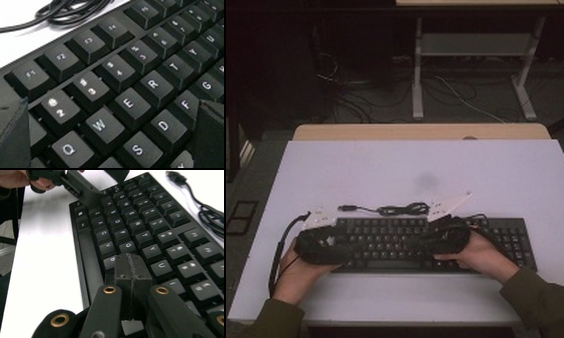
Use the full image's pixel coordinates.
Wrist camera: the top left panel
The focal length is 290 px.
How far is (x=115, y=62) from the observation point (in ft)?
0.493

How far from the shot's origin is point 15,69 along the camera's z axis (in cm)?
13.3

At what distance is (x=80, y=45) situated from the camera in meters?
0.152

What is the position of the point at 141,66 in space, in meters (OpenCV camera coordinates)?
(0.015, -0.009, 0.155)

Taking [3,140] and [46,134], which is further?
[46,134]

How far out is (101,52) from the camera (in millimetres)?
155

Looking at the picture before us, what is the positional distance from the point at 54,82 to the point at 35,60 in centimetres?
1.7

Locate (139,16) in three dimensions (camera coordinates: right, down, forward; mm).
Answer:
(16, -41, 179)

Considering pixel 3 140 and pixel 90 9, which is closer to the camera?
pixel 3 140

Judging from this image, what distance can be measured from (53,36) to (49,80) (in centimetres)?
5.6

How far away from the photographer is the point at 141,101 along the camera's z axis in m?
0.140

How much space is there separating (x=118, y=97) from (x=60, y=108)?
0.029 metres

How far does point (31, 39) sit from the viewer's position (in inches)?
6.95

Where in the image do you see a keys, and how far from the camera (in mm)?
(150, 56), 159 mm

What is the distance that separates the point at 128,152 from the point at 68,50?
60 millimetres

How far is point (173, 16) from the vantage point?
0.191 m

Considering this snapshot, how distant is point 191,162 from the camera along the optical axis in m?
0.128

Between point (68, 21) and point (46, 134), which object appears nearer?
point (46, 134)
